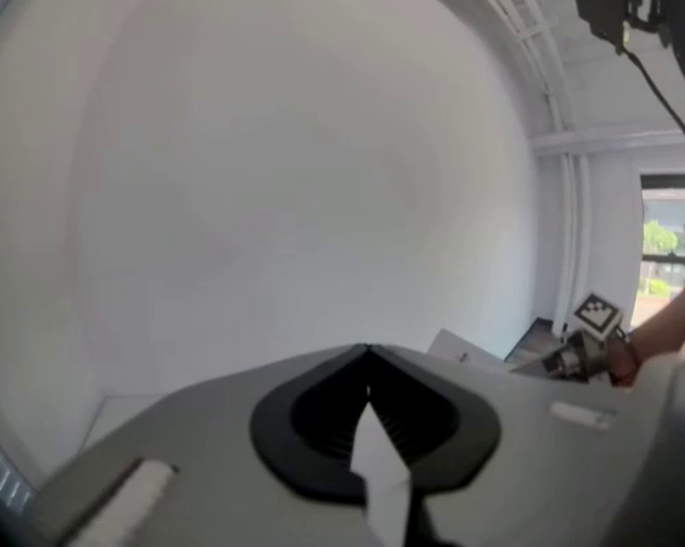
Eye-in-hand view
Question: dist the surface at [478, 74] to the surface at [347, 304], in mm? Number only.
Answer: 1345

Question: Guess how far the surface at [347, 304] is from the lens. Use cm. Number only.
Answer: 52.5

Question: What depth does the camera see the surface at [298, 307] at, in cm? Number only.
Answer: 46.7

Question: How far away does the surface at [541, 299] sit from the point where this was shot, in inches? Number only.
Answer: 58.4

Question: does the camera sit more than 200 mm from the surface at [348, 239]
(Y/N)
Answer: Y

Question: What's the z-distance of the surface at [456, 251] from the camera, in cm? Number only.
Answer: 71.2

